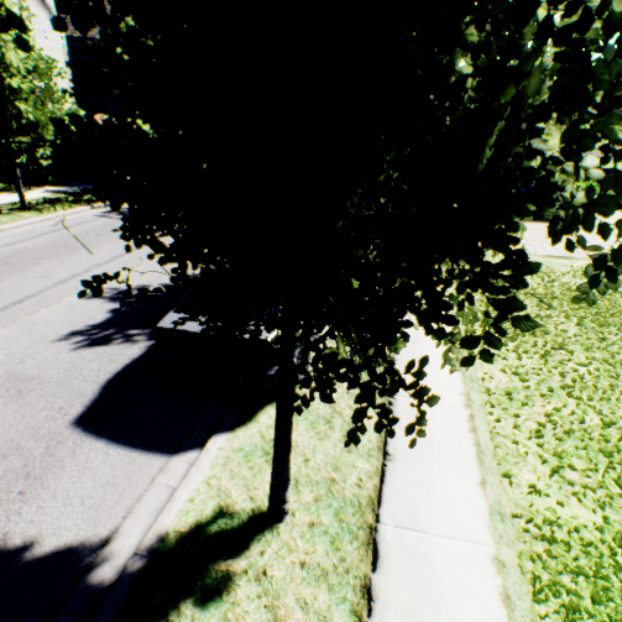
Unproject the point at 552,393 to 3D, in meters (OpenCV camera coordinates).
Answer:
(4.13, 1.42, 6.34)

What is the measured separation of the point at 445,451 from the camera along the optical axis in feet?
16.0

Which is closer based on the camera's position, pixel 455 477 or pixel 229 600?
pixel 229 600

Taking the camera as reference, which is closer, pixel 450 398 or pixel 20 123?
pixel 450 398

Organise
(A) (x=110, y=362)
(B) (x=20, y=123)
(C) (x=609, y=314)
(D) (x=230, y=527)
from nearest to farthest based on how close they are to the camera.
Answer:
(D) (x=230, y=527), (A) (x=110, y=362), (C) (x=609, y=314), (B) (x=20, y=123)

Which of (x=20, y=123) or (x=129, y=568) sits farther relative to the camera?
(x=20, y=123)

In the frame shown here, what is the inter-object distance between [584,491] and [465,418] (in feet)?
5.36

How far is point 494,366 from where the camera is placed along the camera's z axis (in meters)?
7.03

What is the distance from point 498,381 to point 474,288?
6245mm

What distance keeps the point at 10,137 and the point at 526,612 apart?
53.0 feet

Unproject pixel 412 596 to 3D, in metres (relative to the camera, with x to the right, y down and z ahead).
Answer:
(0.90, 2.51, 3.29)

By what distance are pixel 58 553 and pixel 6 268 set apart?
25.6ft

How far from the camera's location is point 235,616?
123 inches

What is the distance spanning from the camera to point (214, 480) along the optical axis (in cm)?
433

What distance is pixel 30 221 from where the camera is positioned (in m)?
12.5

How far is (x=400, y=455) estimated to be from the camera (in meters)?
4.78

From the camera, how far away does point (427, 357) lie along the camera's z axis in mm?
1589

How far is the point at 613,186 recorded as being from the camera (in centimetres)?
90

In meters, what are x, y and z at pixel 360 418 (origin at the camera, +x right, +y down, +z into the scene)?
(0.19, 0.40, 1.42)

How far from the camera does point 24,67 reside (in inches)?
472

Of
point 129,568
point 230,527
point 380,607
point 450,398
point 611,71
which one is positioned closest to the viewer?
point 611,71

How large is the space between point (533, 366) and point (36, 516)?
761 cm

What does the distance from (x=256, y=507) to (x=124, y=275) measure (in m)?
7.22
